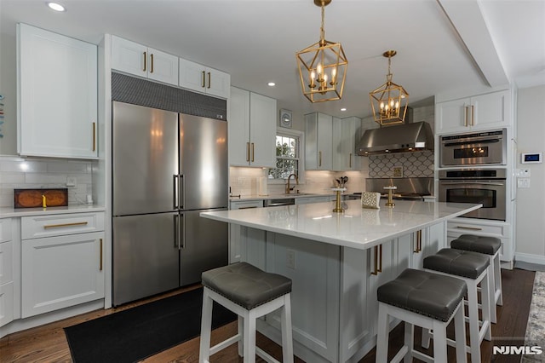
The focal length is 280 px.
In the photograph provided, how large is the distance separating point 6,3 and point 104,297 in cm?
242

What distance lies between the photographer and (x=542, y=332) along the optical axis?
205cm

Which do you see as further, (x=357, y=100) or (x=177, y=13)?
(x=357, y=100)

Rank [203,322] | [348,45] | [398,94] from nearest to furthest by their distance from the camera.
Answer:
[203,322] → [348,45] → [398,94]

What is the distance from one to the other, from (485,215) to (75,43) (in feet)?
16.7

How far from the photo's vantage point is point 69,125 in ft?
8.23

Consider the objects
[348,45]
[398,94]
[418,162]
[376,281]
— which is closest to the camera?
[376,281]

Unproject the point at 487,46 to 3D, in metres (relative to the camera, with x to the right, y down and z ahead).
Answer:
(1.95, -1.23, 2.52)

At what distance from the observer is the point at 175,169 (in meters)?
2.83

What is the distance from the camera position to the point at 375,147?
15.8ft

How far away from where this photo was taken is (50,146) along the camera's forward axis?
7.95 feet

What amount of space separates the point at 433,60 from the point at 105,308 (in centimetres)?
404

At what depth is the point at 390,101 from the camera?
257 cm

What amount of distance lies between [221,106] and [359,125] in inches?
130

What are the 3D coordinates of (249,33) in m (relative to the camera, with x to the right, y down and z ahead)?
(-0.20, -1.31, 2.45)

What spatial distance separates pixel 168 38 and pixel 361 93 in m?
2.72

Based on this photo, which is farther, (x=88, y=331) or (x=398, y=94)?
(x=398, y=94)

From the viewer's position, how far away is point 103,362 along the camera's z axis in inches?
69.1

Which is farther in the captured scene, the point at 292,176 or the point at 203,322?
the point at 292,176

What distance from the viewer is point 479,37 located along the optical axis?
236 centimetres

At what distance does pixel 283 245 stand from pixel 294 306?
0.38m

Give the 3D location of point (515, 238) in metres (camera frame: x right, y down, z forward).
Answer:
(3.45, 0.80, 3.93)

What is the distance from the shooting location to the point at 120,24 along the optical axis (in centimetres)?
232
